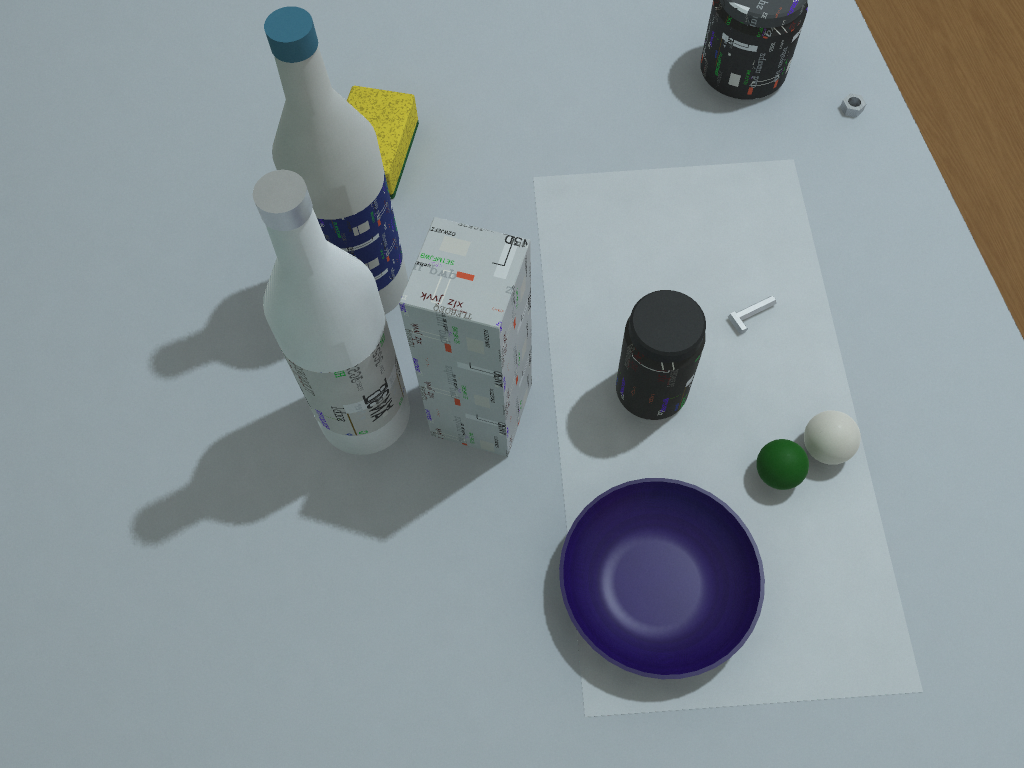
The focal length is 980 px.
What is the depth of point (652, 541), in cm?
75.8
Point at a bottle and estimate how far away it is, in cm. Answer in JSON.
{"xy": [330, 324], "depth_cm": 62.2}
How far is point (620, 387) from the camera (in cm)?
79.1
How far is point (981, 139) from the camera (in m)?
1.936
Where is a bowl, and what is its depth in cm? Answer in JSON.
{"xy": [662, 578], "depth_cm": 74.5}
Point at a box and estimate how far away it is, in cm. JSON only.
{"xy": [471, 332], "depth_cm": 61.8}
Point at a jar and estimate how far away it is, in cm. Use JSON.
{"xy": [660, 354], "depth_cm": 70.4}
